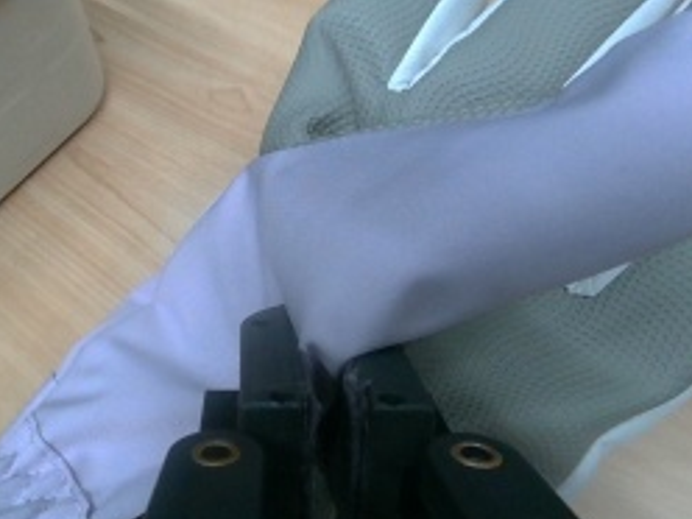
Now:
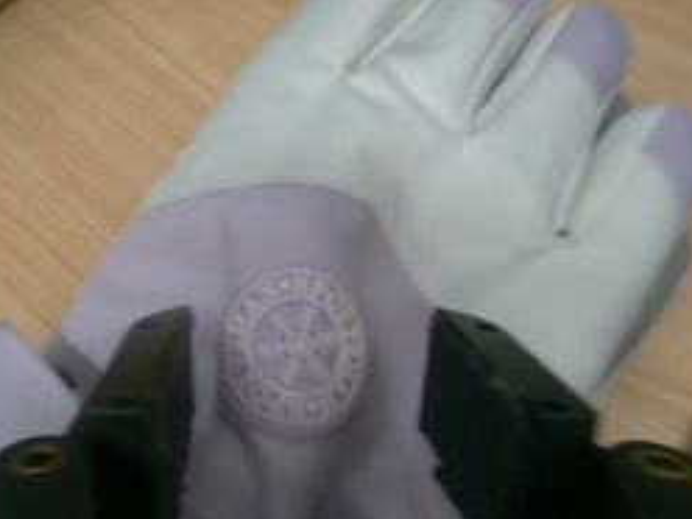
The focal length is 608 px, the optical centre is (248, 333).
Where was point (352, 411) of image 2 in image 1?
out of view
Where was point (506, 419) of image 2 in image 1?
on the gripper
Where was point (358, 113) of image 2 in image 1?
hidden
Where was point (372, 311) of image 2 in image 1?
out of view
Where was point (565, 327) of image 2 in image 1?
out of view
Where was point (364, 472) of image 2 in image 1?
out of view
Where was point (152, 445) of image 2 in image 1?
on the gripper
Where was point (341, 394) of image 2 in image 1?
out of view
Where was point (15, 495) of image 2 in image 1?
on the gripper
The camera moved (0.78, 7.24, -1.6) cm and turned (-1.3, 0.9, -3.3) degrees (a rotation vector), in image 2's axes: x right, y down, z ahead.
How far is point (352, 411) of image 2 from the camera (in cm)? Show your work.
In image 1: out of view, so can't triangulate
Depth by eye ≈ 9.2 cm
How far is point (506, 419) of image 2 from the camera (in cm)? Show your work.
In image 1: it moves with the camera, so can't triangulate
Depth by eye ≈ 7.1 cm
